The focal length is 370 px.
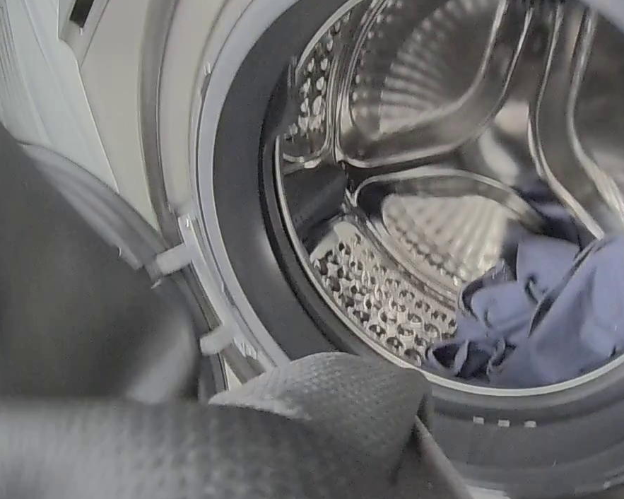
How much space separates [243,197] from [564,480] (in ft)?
0.93

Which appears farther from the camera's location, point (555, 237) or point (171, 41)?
point (555, 237)

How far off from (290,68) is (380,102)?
0.28 m

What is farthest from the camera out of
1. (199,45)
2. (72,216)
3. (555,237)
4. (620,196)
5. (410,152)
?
(410,152)

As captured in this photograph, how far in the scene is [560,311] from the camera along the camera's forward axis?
0.835 ft

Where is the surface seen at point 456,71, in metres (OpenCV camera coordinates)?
(0.166, -0.204, 0.372)

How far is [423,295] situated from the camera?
52.8 cm

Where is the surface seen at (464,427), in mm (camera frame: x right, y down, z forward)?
(114, 142, 261)

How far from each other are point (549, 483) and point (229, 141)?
0.29 meters

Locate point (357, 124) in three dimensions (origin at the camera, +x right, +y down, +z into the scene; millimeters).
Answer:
(64, -178, 503)

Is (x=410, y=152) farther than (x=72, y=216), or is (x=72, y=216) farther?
(x=410, y=152)

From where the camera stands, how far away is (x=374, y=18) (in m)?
0.40

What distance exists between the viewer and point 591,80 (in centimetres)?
28.2

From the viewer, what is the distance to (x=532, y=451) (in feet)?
0.67

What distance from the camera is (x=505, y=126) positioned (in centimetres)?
35.6

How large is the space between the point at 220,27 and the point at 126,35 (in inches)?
4.31

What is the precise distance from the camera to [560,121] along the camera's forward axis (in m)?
0.31

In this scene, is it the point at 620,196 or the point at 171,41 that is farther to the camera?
the point at 620,196

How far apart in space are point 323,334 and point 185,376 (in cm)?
12.1

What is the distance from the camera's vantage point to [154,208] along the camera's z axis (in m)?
0.32

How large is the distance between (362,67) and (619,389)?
17.91 inches

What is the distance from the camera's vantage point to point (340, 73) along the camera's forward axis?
0.46m

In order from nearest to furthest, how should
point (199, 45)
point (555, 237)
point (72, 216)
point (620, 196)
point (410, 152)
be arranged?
point (199, 45) < point (72, 216) < point (620, 196) < point (555, 237) < point (410, 152)
